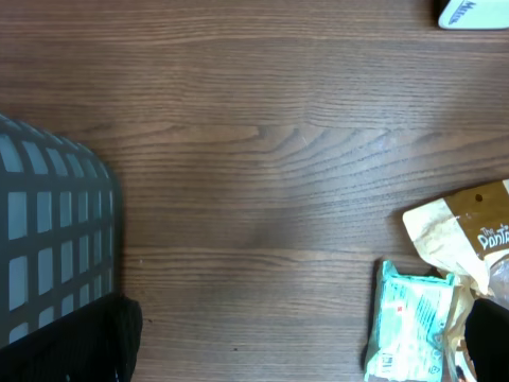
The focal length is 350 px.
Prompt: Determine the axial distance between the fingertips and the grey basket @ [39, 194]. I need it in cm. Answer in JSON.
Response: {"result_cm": 10.5}

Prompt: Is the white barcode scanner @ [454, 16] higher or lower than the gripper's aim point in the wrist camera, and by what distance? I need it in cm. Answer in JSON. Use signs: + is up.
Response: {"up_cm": 7.9}

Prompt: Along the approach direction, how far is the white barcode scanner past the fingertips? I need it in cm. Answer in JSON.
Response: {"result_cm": 28.8}

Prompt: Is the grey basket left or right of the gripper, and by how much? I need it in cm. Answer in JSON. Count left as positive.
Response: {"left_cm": 15.0}

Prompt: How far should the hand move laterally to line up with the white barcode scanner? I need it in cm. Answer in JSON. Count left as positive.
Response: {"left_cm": -14.4}

